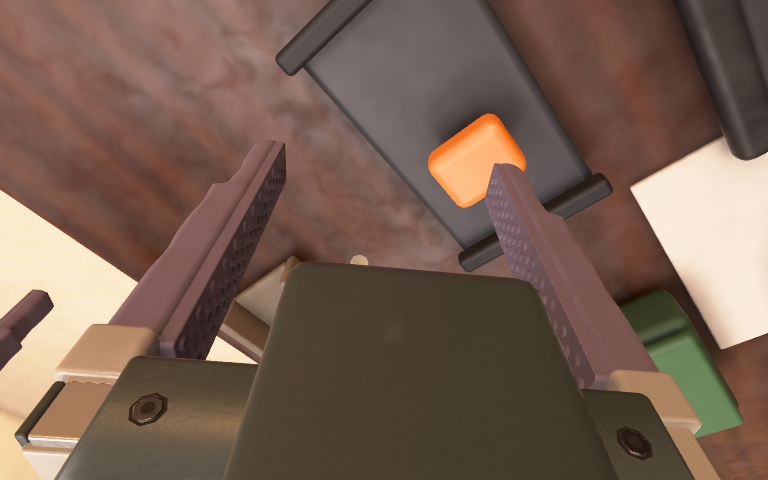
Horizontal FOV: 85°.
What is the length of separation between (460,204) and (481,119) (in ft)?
0.19

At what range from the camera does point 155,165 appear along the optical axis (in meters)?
0.37

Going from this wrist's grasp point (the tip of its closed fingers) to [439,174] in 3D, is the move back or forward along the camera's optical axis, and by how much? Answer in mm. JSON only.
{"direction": "forward", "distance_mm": 110}

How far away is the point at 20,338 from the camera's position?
281 mm

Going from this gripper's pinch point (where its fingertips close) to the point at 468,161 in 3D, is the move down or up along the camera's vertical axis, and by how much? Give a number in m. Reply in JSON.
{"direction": "up", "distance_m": 0.023}

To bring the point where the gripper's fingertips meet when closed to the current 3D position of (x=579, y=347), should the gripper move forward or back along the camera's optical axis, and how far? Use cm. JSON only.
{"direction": "back", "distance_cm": 7.8}

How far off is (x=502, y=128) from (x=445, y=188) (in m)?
0.05

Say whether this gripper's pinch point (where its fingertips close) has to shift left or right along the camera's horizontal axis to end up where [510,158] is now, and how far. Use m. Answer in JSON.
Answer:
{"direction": "right", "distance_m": 0.079}

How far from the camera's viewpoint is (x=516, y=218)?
0.437ft

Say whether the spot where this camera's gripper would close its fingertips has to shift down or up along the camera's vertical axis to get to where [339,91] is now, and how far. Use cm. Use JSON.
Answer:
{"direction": "up", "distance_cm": 7.6}

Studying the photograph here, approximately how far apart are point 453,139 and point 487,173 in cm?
3.2

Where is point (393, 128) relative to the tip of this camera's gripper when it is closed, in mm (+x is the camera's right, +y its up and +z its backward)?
(5, 54, -138)

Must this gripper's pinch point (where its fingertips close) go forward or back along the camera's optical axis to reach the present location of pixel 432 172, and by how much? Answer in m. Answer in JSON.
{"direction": "forward", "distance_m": 0.112}

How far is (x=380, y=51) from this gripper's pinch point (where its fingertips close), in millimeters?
145

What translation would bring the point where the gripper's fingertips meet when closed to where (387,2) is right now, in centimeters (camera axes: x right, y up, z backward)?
(0.0, 11.9, -9.2)

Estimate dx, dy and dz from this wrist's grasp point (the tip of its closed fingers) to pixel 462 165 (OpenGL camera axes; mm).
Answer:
(49, 21, -105)

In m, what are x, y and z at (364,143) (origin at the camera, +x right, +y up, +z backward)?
(-0.016, 0.080, -0.347)

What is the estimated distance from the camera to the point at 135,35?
306mm

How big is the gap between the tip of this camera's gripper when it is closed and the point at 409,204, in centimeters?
21.4

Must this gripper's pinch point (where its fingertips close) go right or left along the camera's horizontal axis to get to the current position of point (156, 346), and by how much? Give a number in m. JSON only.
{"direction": "left", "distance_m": 0.044}
